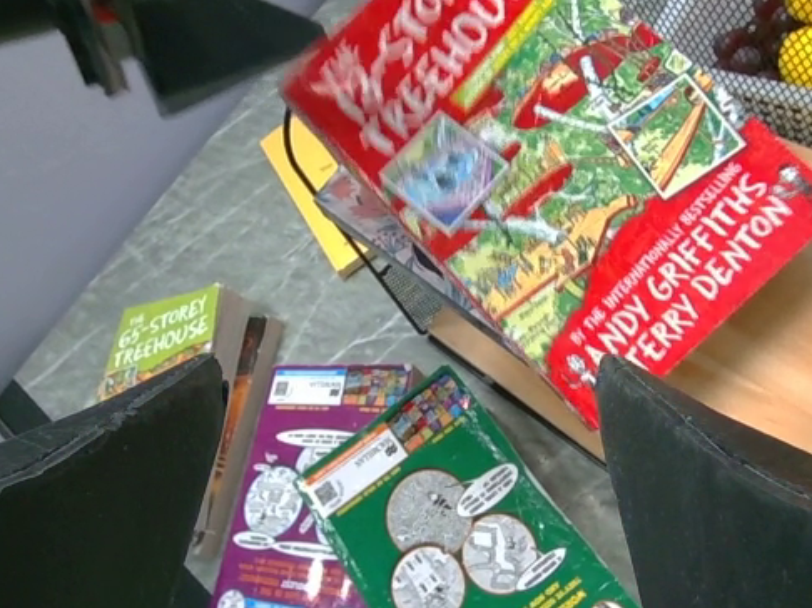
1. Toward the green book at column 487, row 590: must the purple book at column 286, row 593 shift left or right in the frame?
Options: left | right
right
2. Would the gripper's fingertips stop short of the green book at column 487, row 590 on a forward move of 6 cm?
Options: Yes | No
No
